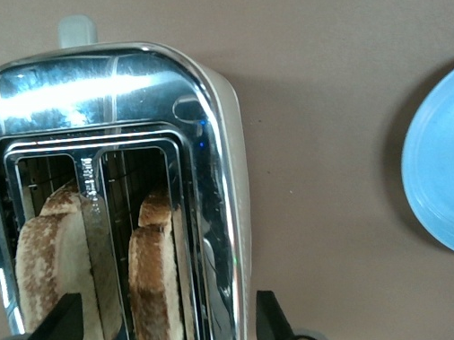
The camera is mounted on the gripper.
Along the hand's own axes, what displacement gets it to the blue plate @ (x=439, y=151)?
It's 0.237 meters right, 0.068 meters up and 0.159 meters forward.
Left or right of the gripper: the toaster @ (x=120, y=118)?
Left, judging by the image.
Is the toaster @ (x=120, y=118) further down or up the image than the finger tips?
The toaster @ (x=120, y=118) is further up in the image.
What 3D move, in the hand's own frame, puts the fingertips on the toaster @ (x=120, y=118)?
Measured from the fingertips in the tool frame, the toaster @ (x=120, y=118) lies 0.026 meters left, 0.088 meters up and 0.022 meters forward.
